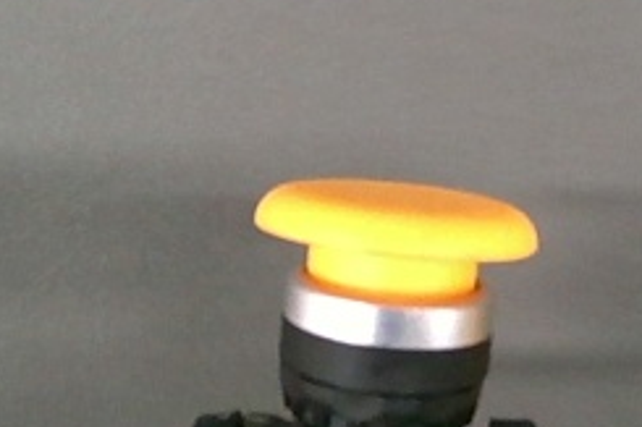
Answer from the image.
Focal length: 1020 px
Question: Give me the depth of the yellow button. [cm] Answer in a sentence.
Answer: From the lens, the yellow button is about 12.9cm away.

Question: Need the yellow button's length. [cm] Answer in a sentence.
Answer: The maximum extent of the yellow button is roughly 3.6cm.

